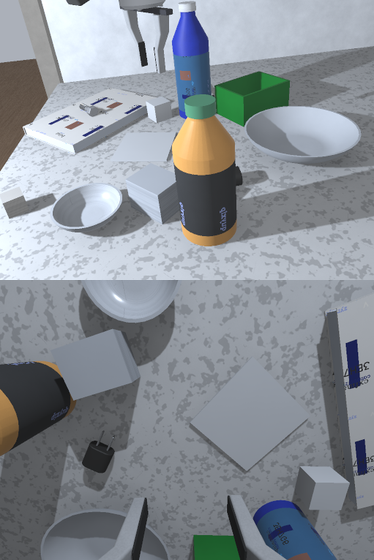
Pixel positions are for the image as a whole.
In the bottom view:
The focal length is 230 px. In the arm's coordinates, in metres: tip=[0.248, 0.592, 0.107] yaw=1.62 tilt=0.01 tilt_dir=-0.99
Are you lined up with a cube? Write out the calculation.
Cube: pixel (321, 488)
Spot straight below the gripper: (184, 416)
Offset right in the picture: about 0.142 m
Offset up in the picture: about -0.075 m
Picture right, in the arm's axes = (cos(yaw), sin(yaw)) = (cos(1.62), sin(1.62)) = (-0.049, 0.999)
Picture up, in the arm's axes = (-sin(yaw), cos(yaw)) = (-0.999, -0.049)
Move = offset right * picture right + offset up * picture up = 0.142 * (-0.049, 0.999) + (-0.075) * (-0.999, -0.049) = (0.068, 0.146) m
Goal = tip + move = (0.248, 0.592) + (0.068, 0.146) = (0.316, 0.738) m
Length of the move = sqrt(0.068^2 + 0.146^2) = 0.161 m
Lined up (within 0.02 m)? 0.161 >= 0.02, so no
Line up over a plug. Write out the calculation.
Plug: pixel (98, 456)
Spot straight below the gripper: (184, 416)
Offset right in the picture: about -0.097 m
Offset up in the picture: about -0.035 m
Picture right, in the arm's axes = (cos(yaw), sin(yaw)) = (cos(1.62), sin(1.62)) = (-0.049, 0.999)
Picture up, in the arm's axes = (-sin(yaw), cos(yaw)) = (-0.999, -0.049)
Move = offset right * picture right + offset up * picture up = -0.097 * (-0.049, 0.999) + (-0.035) * (-0.999, -0.049) = (0.040, -0.095) m
Goal = tip + move = (0.248, 0.592) + (0.040, -0.095) = (0.288, 0.497) m
Length of the move = sqrt(0.040^2 + (-0.095)^2) = 0.103 m
Already lined up (within 0.02 m)? 0.103 >= 0.02, so no
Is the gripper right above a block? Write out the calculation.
Block: pixel (97, 363)
Spot straight below the gripper: (184, 416)
Offset right in the picture: about -0.073 m
Offset up in the picture: about 0.063 m
Picture right, in the arm's axes = (cos(yaw), sin(yaw)) = (cos(1.62), sin(1.62)) = (-0.049, 0.999)
Picture up, in the arm's axes = (-sin(yaw), cos(yaw)) = (-0.999, -0.049)
Move = offset right * picture right + offset up * picture up = -0.073 * (-0.049, 0.999) + 0.063 * (-0.999, -0.049) = (-0.059, -0.076) m
Goal = tip + move = (0.248, 0.592) + (-0.059, -0.076) = (0.189, 0.516) m
Length of the move = sqrt((-0.059)^2 + (-0.076)^2) = 0.096 m
Lined up (within 0.02 m)? 0.096 >= 0.02, so no
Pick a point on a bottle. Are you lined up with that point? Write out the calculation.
Bottle: pixel (11, 406)
Spot straight below the gripper: (184, 416)
Offset right in the picture: about -0.117 m
Offset up in the picture: about 0.041 m
Picture right, in the arm's axes = (cos(yaw), sin(yaw)) = (cos(1.62), sin(1.62)) = (-0.049, 0.999)
Picture up, in the arm's axes = (-sin(yaw), cos(yaw)) = (-0.999, -0.049)
Move = offset right * picture right + offset up * picture up = -0.117 * (-0.049, 0.999) + 0.041 * (-0.999, -0.049) = (-0.035, -0.119) m
Goal = tip + move = (0.248, 0.592) + (-0.035, -0.119) = (0.213, 0.473) m
Length of the move = sqrt((-0.035)^2 + (-0.119)^2) = 0.124 m
Lined up (within 0.02 m)? 0.124 >= 0.02, so no
